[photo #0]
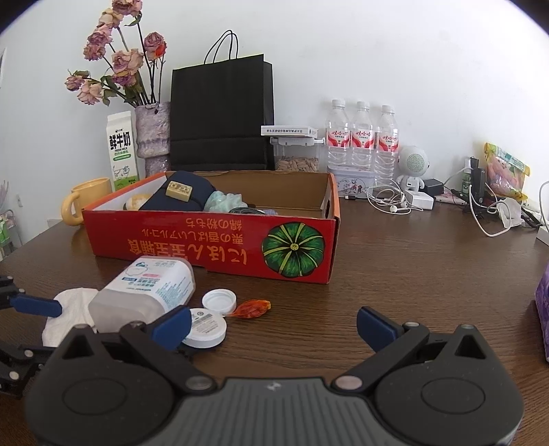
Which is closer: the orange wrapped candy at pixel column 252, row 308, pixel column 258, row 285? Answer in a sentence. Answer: That's the orange wrapped candy at pixel column 252, row 308.
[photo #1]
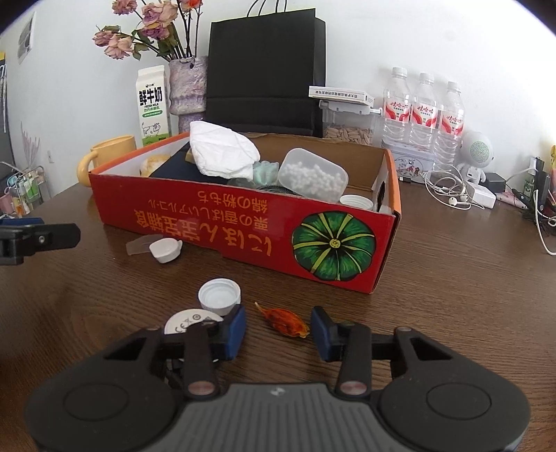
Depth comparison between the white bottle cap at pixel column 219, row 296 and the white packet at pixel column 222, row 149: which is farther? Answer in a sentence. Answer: That's the white packet.
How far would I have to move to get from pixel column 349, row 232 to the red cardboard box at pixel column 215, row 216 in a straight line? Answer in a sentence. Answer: I get 104 mm.
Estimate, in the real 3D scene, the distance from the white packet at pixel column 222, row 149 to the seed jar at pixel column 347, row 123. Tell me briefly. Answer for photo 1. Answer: Approximately 312 mm.
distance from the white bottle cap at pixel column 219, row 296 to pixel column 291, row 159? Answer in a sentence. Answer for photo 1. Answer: It comes to 149 mm.
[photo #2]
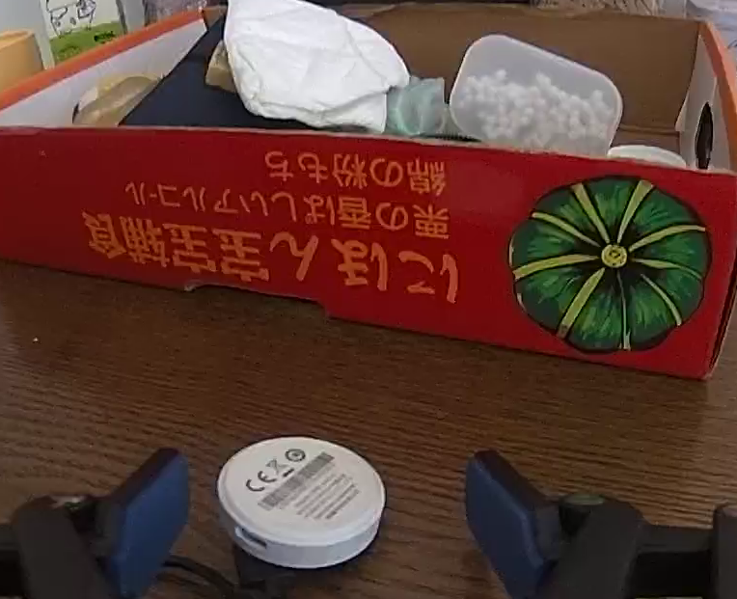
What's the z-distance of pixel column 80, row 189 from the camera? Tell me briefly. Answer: 264 mm.
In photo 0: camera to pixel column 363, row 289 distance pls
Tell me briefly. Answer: Looks like 248 mm.
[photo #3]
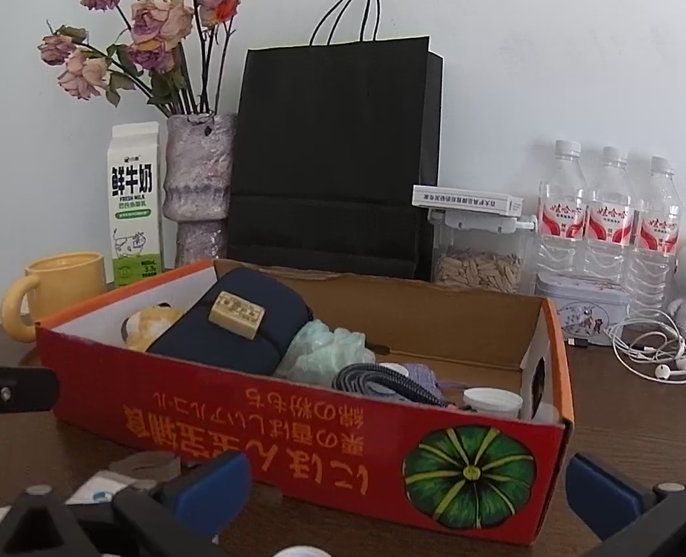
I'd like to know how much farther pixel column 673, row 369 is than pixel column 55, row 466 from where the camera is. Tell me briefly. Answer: 157 mm.
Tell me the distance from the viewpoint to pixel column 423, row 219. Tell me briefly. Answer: Depth: 556 mm.
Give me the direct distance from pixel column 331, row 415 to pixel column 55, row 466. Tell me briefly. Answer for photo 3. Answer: Somewhere around 187 mm.
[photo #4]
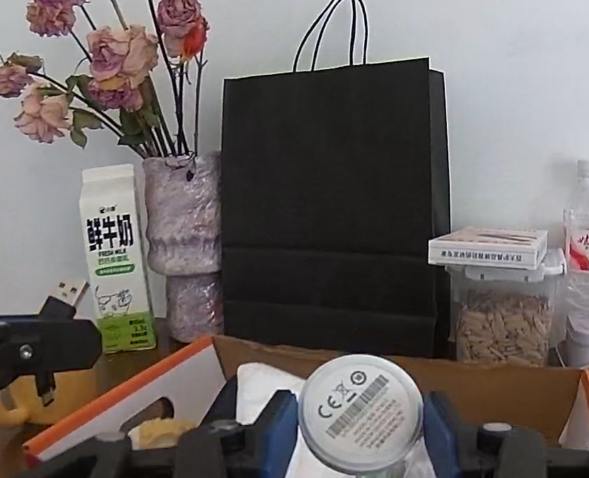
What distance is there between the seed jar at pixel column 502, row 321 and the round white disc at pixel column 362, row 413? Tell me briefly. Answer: ~395 mm
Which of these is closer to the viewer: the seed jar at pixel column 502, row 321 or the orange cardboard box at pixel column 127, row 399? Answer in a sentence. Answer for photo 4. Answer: It's the orange cardboard box.
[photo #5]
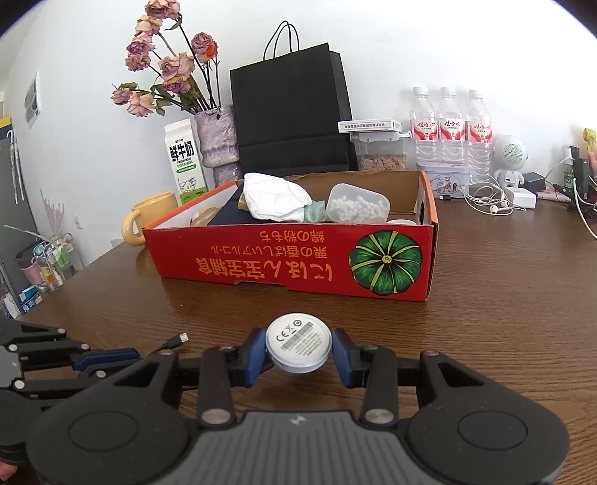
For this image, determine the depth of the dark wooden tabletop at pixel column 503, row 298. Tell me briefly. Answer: 204 mm from the camera.
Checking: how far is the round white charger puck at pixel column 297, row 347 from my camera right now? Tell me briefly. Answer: Somewhere near 137 mm.
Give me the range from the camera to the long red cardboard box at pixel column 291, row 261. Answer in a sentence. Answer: The depth is 248 mm.
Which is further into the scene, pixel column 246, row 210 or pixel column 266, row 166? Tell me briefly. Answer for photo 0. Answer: Probably pixel column 266, row 166.
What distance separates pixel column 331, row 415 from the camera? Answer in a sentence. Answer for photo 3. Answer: It's roughly 212 mm from the lens.
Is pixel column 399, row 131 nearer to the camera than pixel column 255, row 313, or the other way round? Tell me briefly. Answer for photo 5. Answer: pixel column 255, row 313
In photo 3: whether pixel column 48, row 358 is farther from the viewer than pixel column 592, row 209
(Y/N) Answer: N
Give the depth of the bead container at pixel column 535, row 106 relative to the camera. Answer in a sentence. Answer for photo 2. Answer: It's roughly 264 mm from the lens.
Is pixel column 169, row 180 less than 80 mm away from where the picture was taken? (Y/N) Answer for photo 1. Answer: N
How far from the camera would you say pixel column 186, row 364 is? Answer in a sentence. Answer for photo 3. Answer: I'd say 235 mm.
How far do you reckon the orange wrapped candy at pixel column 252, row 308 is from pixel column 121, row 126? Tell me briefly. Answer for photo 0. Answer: roughly 620 mm
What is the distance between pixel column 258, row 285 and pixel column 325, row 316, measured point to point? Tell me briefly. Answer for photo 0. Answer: Around 76 mm.
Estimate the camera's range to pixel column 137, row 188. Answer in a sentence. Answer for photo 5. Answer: I'd estimate 943 mm.
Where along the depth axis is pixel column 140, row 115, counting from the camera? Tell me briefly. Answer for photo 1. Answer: Roughly 504 mm from the viewpoint.
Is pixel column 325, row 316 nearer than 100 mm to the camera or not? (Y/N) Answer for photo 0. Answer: N
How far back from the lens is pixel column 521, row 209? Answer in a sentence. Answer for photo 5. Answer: The depth is 379 mm.
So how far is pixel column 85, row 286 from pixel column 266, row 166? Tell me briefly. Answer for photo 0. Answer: Close to 464 mm.
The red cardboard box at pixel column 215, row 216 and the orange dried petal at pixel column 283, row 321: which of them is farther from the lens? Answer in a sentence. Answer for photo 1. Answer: The red cardboard box sits farther back.
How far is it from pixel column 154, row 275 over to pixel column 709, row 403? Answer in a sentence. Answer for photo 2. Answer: I'd say 208 mm.
